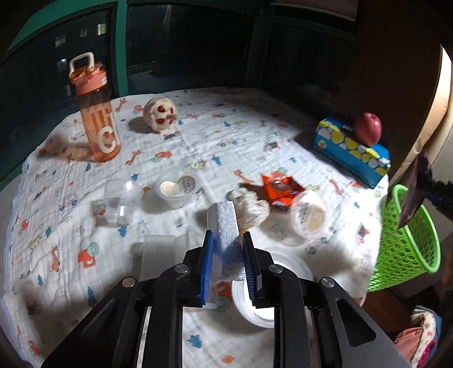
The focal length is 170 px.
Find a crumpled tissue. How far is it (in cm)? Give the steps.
Position in the image: (250, 207)
Opposite edges: (241, 186), (257, 225)
Size in the image = sqrt((257 - 241)**2 + (225 - 186)**2) = 42 px
Physical size ~ 5.5 cm
Distance from the camera = focal length * physical size / size in the image = 170 * 5.5 / 42 = 22.3 cm
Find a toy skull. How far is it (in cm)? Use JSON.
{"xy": [161, 113], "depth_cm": 35.9}
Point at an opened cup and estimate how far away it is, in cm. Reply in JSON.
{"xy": [175, 190], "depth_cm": 26.0}
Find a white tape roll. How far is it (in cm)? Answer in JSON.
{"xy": [265, 315], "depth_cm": 15.4}
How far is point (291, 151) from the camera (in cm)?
40.2
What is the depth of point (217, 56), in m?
0.563
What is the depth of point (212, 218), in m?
0.135
